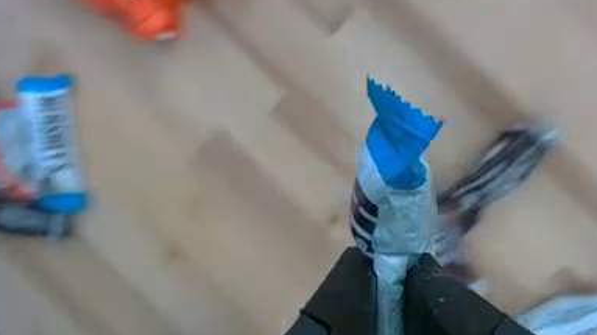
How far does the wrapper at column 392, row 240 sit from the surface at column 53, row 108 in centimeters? 31.8
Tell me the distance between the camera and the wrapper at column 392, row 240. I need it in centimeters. 9.6
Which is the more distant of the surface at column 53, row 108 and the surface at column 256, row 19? surface at column 53, row 108
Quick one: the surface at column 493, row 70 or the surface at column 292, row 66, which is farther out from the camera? surface at column 292, row 66
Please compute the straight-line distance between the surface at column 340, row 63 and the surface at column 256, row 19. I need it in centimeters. 5.7
